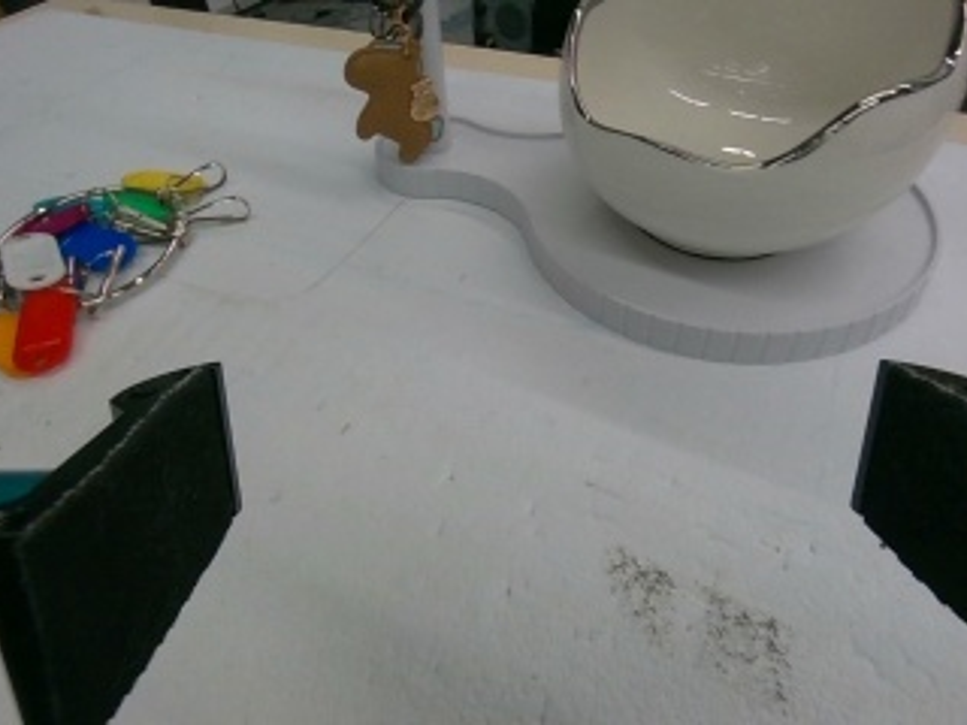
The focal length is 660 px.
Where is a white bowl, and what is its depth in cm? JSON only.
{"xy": [756, 110], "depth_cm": 27.6}
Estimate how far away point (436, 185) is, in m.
0.318
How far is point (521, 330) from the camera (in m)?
0.255
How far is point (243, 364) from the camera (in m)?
0.252
